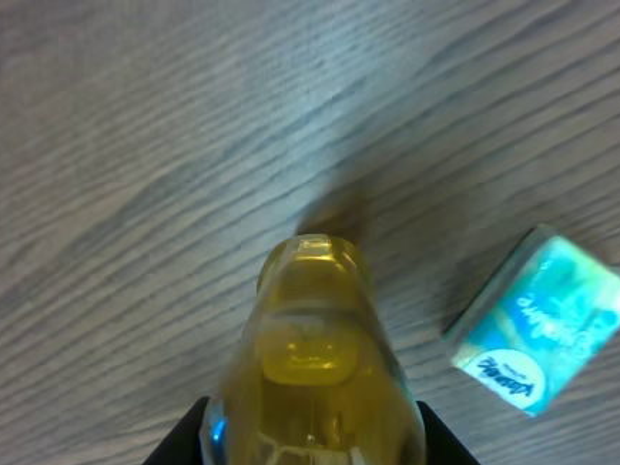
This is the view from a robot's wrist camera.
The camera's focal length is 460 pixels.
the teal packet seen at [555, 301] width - 3 in
